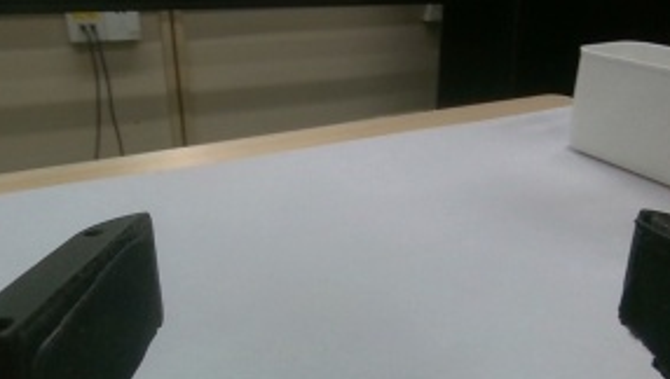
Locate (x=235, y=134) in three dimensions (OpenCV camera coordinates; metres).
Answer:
(-0.319, -0.176, 1.644)

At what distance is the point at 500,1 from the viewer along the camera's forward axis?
141.9cm

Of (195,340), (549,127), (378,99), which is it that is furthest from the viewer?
(378,99)

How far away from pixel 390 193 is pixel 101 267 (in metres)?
0.330

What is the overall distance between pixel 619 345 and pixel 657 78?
0.819 ft

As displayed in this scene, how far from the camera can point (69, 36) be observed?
1.274 m

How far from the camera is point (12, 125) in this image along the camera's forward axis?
4.236 ft

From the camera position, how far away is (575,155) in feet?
1.560

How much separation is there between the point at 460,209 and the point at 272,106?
1363 mm

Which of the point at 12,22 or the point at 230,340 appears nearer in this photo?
the point at 230,340

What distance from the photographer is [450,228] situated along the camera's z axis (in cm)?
34.9

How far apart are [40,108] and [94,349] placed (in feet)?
4.764

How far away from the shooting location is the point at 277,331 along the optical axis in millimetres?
252

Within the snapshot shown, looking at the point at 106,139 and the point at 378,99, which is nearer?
the point at 106,139

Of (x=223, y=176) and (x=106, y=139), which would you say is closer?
(x=223, y=176)

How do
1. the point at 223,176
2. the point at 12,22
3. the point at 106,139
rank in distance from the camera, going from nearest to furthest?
the point at 223,176 < the point at 12,22 < the point at 106,139

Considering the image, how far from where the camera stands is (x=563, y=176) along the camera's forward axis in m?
0.432

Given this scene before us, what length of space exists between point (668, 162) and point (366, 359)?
322 millimetres

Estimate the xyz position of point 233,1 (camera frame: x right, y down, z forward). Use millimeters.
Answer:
(-220, -407, 1108)

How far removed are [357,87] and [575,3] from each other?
2.462 ft

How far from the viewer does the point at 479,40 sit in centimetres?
146.3

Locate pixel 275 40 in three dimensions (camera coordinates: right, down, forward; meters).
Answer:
(-0.184, -0.460, 1.585)

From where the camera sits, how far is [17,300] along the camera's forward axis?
61mm
